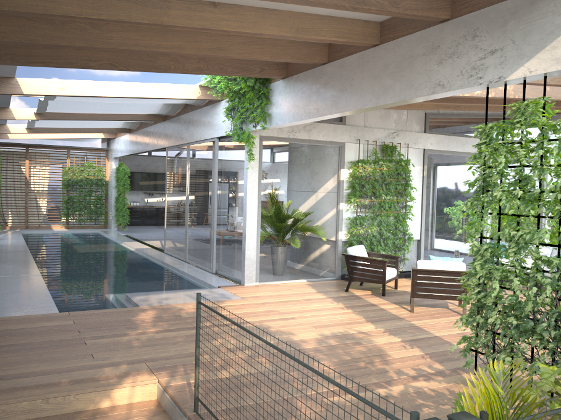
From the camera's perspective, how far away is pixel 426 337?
6.47 metres

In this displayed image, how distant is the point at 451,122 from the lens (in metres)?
11.8

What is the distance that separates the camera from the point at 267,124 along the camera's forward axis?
8674 mm

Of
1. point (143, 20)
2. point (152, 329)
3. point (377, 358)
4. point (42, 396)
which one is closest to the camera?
point (42, 396)

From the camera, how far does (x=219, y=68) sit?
25.7ft

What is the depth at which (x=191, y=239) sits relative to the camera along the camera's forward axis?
12.4 meters

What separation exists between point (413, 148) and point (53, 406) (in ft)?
28.5

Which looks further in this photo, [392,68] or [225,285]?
[225,285]

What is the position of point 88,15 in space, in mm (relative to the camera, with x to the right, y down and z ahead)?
(-1686, -1712, 4847)

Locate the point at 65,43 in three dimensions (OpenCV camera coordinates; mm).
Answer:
(-2260, -1753, 5815)

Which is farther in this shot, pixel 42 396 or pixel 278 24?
pixel 278 24

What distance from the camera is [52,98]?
1038 cm

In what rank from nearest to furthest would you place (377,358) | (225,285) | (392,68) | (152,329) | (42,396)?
(42,396), (377,358), (392,68), (152,329), (225,285)

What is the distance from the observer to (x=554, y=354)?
4.34 m

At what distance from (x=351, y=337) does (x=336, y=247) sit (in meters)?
4.21

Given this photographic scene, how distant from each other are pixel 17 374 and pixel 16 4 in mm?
3183

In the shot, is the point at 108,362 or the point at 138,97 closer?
the point at 108,362

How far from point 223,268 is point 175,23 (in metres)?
6.30

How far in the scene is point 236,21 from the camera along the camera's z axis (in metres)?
5.48

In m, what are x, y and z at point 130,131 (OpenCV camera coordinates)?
(-4.91, -2.58, 18.11)

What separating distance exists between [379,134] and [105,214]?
45.6 ft

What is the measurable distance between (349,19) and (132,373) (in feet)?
14.2

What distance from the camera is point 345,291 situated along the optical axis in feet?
30.5
